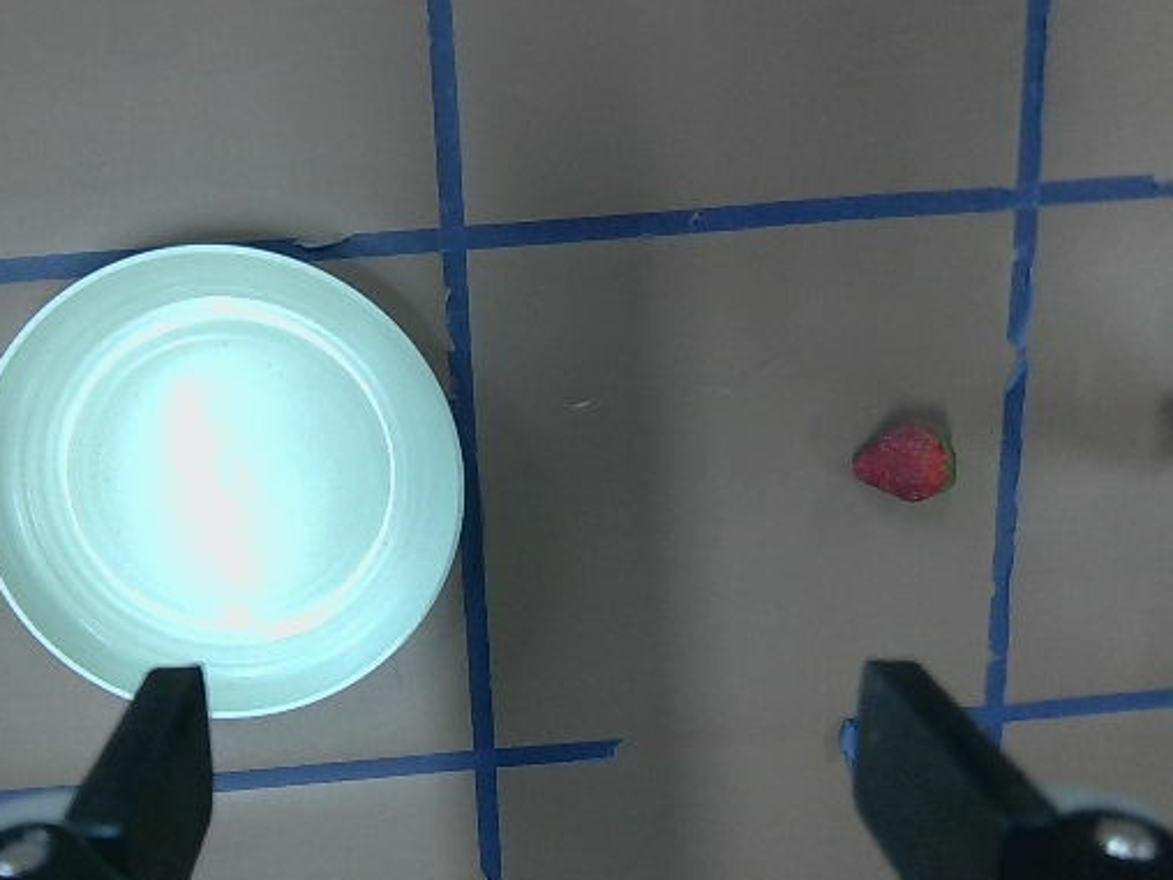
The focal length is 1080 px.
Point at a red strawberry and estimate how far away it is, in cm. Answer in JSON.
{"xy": [908, 463], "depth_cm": 44.6}
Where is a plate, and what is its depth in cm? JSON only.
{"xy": [215, 481], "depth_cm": 45.3}
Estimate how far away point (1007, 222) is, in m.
0.449
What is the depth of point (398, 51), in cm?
42.1
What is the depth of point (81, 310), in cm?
42.5
